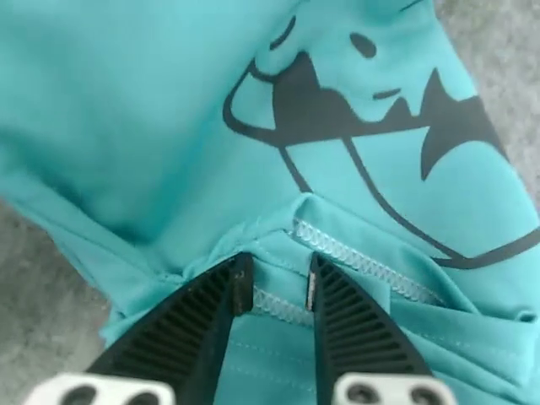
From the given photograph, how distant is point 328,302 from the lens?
0.11 metres

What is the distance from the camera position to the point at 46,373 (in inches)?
4.88

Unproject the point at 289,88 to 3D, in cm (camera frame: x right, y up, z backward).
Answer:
(0.9, 4.1, -14.2)

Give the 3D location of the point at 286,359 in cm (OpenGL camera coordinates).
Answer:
(0.7, -5.5, -13.2)

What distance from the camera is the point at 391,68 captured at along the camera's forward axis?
5.74 inches

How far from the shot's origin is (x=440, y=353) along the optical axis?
0.13m

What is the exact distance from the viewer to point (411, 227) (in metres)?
0.14

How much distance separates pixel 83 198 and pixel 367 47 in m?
0.12

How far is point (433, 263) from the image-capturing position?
0.13 meters

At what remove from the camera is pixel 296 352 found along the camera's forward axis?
132mm

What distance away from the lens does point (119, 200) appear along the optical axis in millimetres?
133

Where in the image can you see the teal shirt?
[126,102]

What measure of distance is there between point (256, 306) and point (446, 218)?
2.96 inches

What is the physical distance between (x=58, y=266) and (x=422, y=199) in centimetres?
12.6

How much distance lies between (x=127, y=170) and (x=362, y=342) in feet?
0.31

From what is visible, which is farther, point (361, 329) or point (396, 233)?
point (396, 233)

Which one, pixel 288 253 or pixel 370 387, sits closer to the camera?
pixel 370 387
